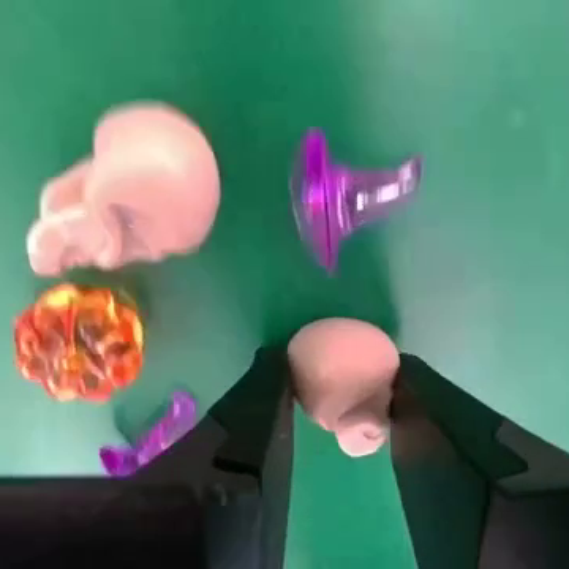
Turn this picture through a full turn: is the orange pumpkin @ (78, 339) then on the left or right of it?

Left

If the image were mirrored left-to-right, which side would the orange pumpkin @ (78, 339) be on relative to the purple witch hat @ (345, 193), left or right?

Right

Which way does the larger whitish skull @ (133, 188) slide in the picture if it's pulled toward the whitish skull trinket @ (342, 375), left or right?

Right

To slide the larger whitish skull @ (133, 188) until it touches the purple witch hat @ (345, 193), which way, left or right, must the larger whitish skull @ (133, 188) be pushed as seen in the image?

Right

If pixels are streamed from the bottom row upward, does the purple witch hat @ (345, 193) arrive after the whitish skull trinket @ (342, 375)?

Yes

